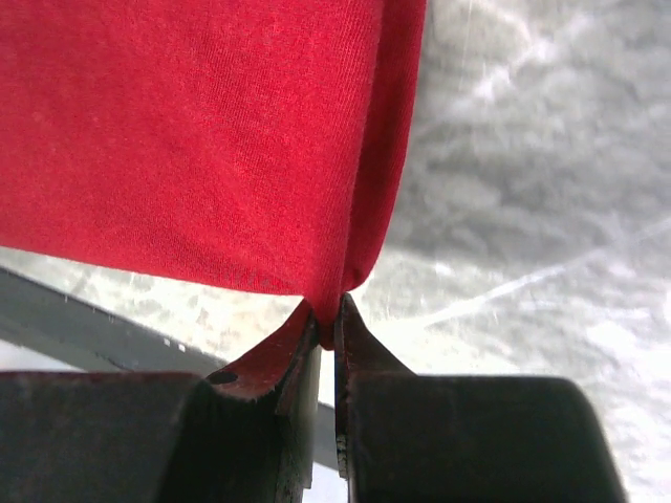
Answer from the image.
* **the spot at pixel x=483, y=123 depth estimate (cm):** 12
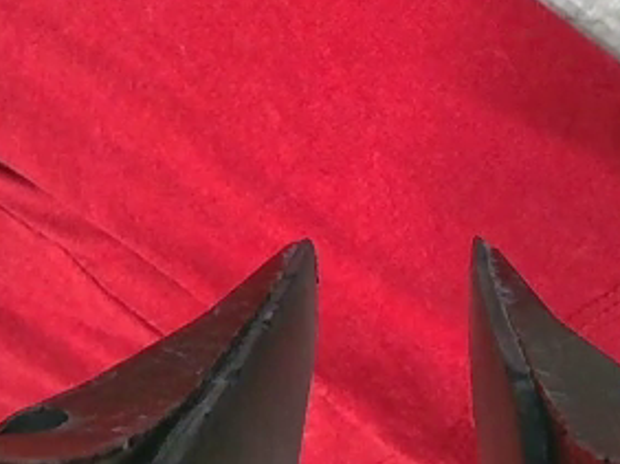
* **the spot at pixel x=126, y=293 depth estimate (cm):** 25
